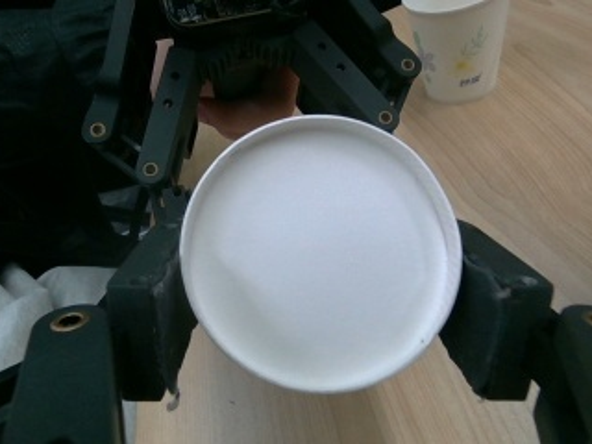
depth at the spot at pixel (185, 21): 0.134 meters
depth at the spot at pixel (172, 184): 0.135 meters
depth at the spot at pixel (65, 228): 0.388 meters
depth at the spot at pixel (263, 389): 0.223 meters
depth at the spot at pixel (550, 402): 0.067 meters
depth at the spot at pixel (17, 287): 0.321 meters
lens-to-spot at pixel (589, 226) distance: 0.225 meters
